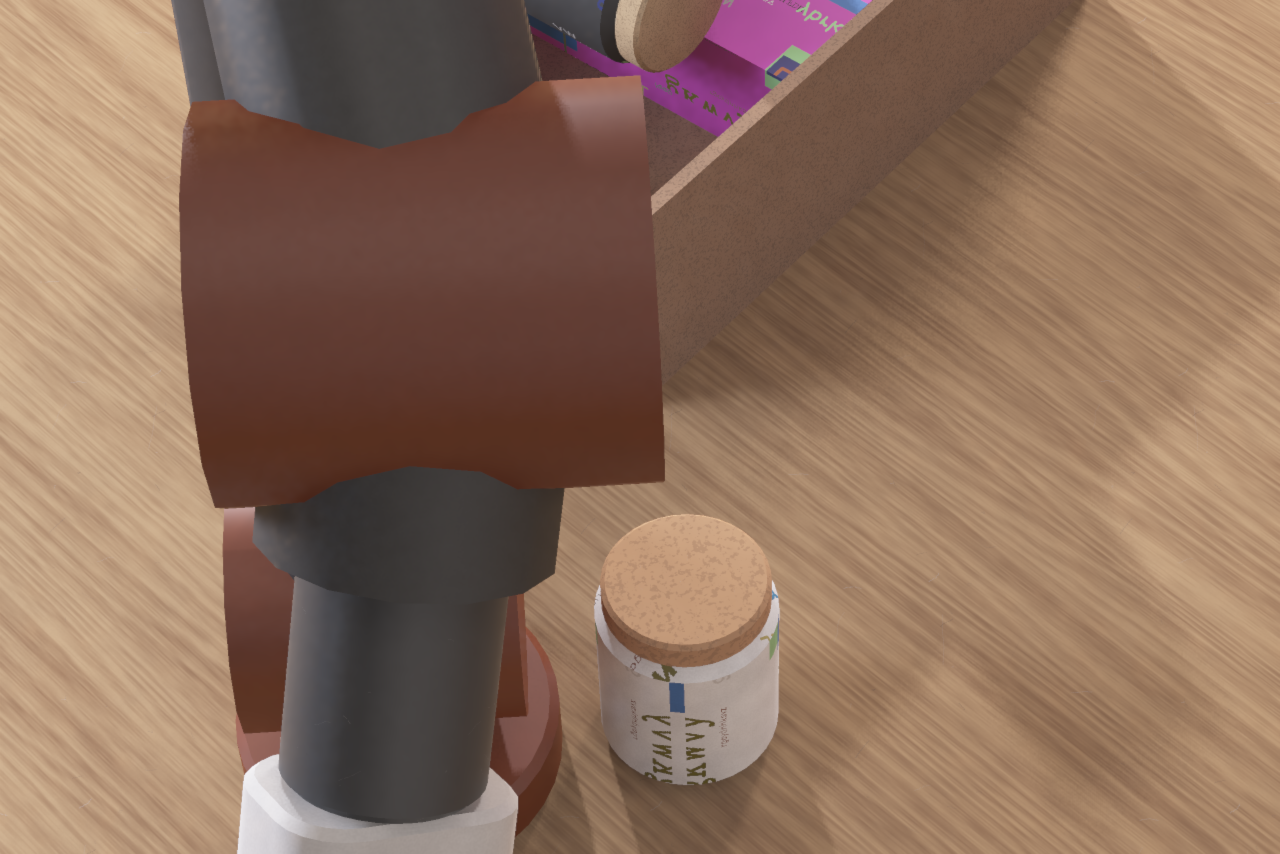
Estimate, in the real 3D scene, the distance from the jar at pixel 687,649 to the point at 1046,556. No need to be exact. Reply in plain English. Taking depth into account, the jar at pixel 687,649 and the point at 1046,556 are 0.2 meters apart.
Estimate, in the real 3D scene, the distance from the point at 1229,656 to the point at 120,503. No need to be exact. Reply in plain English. Taking depth into account, the point at 1229,656 and the point at 120,503 are 0.5 meters apart.
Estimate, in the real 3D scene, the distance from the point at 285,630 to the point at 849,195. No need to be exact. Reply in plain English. Taking depth into account, the point at 285,630 and the point at 849,195 are 0.5 meters apart.
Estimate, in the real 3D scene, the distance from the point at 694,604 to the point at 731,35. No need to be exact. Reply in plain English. Taking depth into account, the point at 694,604 and the point at 731,35 are 0.4 meters apart.
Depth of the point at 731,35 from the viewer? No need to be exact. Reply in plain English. The point at 731,35 has a depth from the camera of 1.5 meters.
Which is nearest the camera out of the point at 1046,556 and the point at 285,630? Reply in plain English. In the comparison between the point at 1046,556 and the point at 285,630, the closer to the camera is the point at 285,630.
